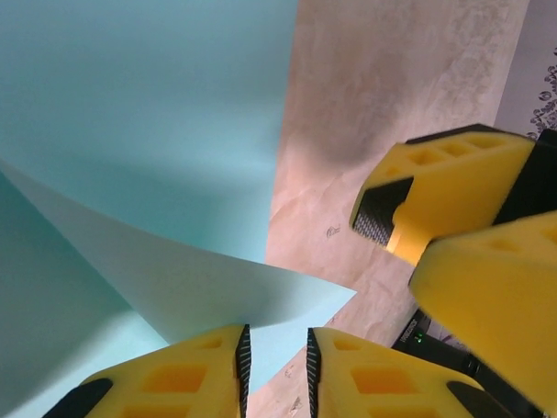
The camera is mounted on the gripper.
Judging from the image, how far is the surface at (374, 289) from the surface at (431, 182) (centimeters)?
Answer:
Around 17.8 centimeters, point to point.
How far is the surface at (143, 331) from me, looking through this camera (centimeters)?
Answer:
Roughly 10.2 centimeters.
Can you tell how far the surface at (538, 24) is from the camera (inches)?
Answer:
I'd estimate 19.1 inches.
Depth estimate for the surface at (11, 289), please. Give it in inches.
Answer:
Maybe 2.8 inches.
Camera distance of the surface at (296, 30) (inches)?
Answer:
Its depth is about 4.6 inches.
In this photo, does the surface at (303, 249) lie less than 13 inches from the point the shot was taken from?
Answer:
Yes.
